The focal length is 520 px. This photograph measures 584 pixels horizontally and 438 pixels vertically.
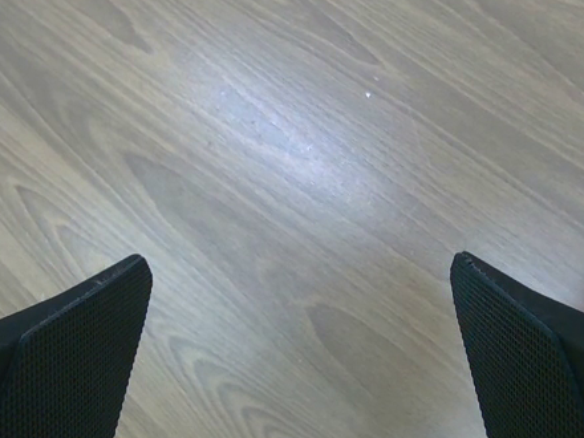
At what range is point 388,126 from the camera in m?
0.304

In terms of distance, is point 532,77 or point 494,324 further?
point 532,77

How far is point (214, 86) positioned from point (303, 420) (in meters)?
0.209

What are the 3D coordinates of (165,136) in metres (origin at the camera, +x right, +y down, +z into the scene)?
(-0.082, -0.054, 0.340)

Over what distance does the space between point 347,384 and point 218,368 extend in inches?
3.00

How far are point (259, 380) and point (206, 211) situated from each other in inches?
4.14

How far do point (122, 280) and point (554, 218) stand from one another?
232mm

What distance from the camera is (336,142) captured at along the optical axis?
311 mm

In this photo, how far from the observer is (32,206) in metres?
0.359

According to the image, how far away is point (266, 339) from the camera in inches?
12.02

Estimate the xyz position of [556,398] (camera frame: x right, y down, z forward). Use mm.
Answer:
(44, 30, 84)

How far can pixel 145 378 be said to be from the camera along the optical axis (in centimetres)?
32.1

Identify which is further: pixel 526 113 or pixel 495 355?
pixel 526 113

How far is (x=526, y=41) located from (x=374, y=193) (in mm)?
124

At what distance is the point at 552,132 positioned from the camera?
0.917ft

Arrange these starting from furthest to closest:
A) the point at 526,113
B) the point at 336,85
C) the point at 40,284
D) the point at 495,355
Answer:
the point at 40,284, the point at 336,85, the point at 526,113, the point at 495,355

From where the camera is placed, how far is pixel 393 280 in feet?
0.955

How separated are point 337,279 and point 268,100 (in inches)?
4.69

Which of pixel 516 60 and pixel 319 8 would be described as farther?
pixel 319 8

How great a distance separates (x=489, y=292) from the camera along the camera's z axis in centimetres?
11.7

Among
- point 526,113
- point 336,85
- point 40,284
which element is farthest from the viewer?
point 40,284

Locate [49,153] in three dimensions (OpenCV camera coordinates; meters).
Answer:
(-0.165, -0.045, 0.361)

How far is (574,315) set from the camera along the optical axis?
0.315 ft
